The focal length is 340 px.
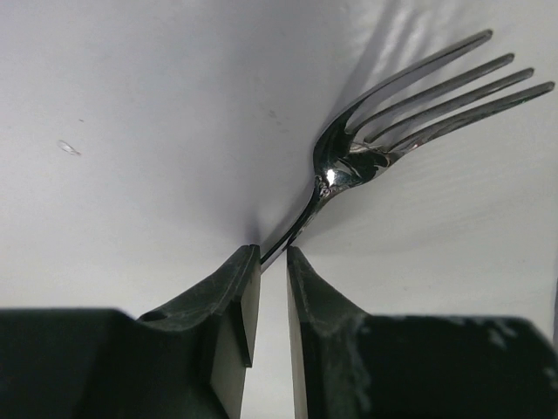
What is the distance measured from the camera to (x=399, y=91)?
0.097 m

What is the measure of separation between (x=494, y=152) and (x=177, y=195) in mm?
113

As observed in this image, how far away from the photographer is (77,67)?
97 mm

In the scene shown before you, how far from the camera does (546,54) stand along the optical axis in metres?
0.087

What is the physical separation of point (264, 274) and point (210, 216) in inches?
1.84

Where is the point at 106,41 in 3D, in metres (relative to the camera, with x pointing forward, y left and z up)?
(0.091, 0.047, 0.046)

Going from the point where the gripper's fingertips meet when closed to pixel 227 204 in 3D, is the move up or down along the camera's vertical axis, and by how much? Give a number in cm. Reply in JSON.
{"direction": "up", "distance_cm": 1.9}

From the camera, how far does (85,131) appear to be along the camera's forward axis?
0.113 meters

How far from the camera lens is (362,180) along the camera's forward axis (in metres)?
0.117

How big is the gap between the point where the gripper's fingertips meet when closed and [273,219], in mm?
16

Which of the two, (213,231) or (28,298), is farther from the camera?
(28,298)

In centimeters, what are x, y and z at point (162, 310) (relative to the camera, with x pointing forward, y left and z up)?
(7.7, 2.7, -2.2)

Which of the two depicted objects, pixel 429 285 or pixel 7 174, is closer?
pixel 7 174

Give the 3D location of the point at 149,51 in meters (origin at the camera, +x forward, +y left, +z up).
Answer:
(0.092, 0.036, 0.044)

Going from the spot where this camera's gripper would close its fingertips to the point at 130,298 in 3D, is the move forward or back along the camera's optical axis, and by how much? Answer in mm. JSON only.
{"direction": "forward", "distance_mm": 47}

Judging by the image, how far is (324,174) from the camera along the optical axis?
118 mm

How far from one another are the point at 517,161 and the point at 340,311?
83mm

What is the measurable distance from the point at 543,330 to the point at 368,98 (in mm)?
190

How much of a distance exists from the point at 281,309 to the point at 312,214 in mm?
84

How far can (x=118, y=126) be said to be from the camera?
11.1 centimetres

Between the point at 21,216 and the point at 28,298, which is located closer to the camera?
the point at 21,216

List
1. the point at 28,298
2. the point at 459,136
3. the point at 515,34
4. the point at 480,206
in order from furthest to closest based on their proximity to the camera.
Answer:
the point at 28,298 > the point at 480,206 > the point at 459,136 > the point at 515,34

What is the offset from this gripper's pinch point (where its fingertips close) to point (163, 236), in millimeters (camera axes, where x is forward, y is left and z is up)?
(2, 49, 6)

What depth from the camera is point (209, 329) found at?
0.198 feet

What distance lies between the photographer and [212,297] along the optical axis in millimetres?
87

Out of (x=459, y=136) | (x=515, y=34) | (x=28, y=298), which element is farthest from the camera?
(x=28, y=298)

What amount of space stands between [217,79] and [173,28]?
0.67 inches
